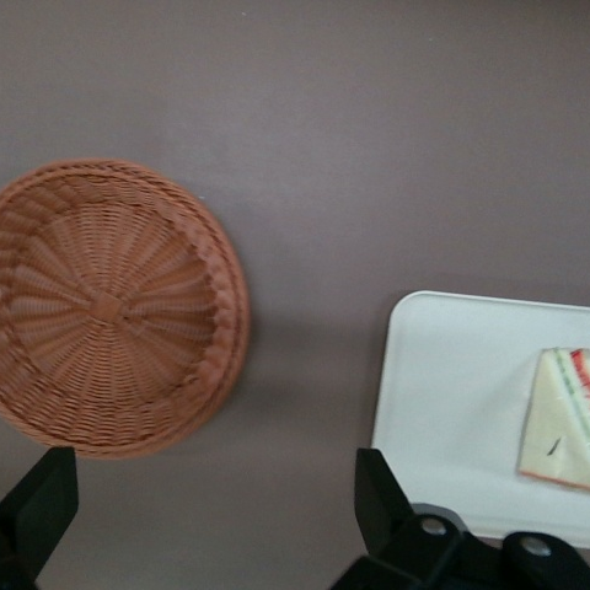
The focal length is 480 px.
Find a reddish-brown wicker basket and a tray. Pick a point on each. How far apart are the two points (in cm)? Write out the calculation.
Reddish-brown wicker basket: pixel (100, 304), depth ≈ 49.5 cm
Tray: pixel (461, 350), depth ≈ 50.3 cm
Offset across the image ≈ 38.3 cm
Depth offset = 50.3 − 49.5 = 0.8 cm
Distance = √(offset across the image² + depth offset²) = √(38.3² + 0.8²) = 38.3 cm
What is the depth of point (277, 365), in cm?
51.4
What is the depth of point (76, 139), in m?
0.487
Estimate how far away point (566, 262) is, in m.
0.488
